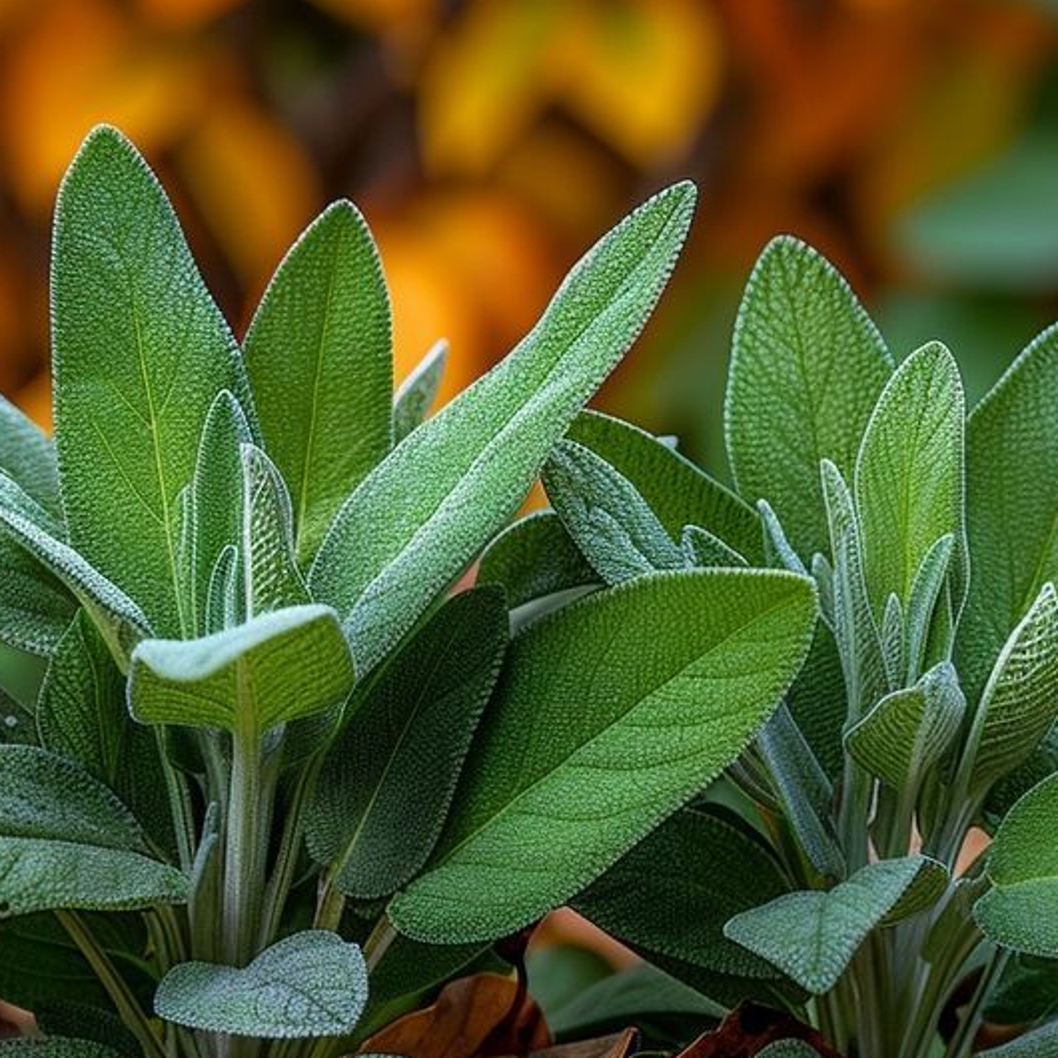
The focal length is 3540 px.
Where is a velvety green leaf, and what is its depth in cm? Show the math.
Pixel: (128, 372)
Opposite edges: (114, 132), (156, 629)
Span in the image = √((156 - 114)² + (629 - 132)²) = 499 px
Real span ≈ 7.7 cm
Depth = focal length × real span / span in the image = 3540 × 7.7 / 499 = 54.6 cm
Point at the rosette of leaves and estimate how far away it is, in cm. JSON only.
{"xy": [270, 703], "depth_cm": 49.9}
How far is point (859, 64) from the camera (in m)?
1.227
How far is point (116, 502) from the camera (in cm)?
54.6
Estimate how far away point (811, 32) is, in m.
1.242
